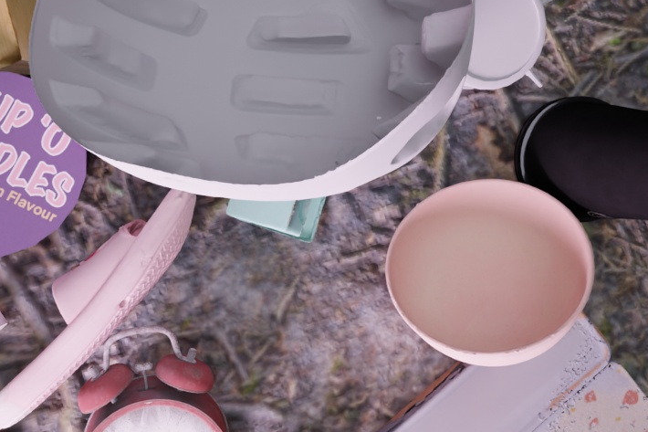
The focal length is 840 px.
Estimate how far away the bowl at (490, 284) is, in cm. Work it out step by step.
Edges: (384, 272), (593, 272)
Real size ≈ 16.2 cm
Size in pixels = 593 − 384 = 209 px
Distance = focal length × real size ÷ size in pixels = 840 × 16.2 ÷ 209 = 65.1 cm
